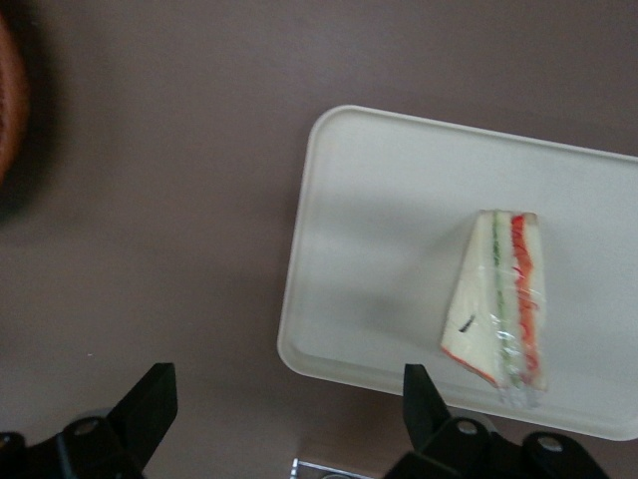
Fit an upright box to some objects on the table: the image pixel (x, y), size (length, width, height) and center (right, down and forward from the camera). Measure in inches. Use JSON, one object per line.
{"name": "clear plastic object", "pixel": [495, 322], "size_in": [5.4, 2.2, 3.7], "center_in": [5.7, 1.9, 12.3]}

